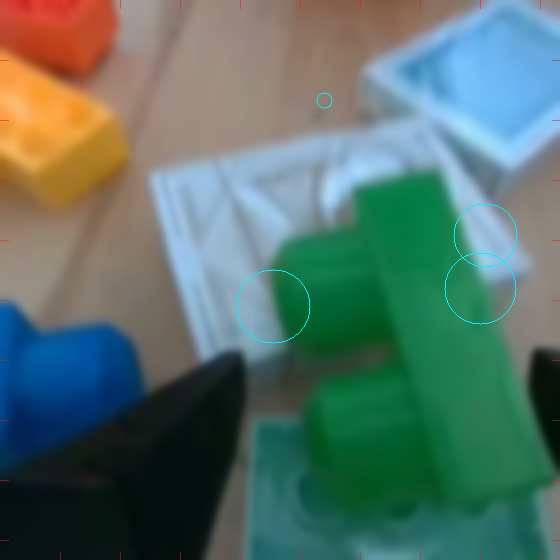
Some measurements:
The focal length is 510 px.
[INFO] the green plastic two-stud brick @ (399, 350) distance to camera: 9.2 centimetres.
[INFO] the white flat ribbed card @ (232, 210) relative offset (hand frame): 3.9 centimetres left / 2.6 centimetres up / 3.9 centimetres forward.
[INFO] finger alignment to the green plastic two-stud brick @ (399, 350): 0.0 centimetres right / 1.2 centimetres up.
